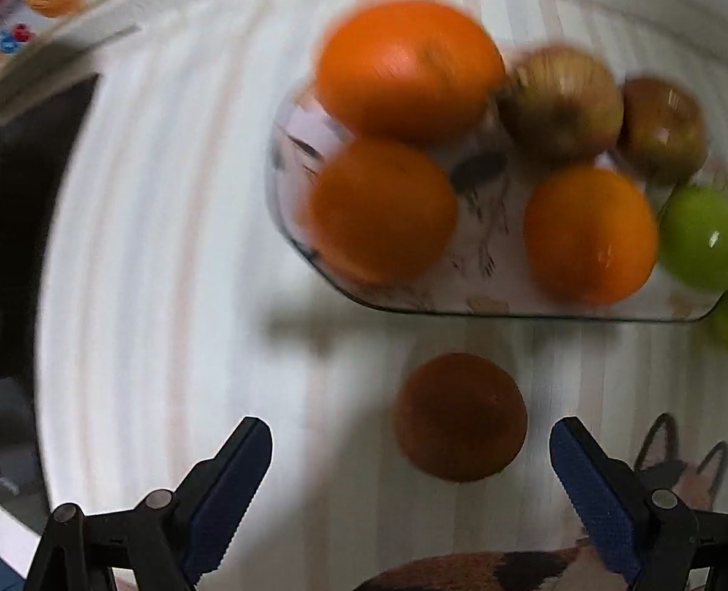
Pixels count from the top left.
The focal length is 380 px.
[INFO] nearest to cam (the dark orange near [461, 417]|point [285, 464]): The dark orange near [461, 417].
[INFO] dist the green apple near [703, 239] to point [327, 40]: 190 mm.
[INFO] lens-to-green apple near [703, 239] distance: 119 mm.
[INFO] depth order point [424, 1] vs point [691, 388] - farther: Point [691, 388].
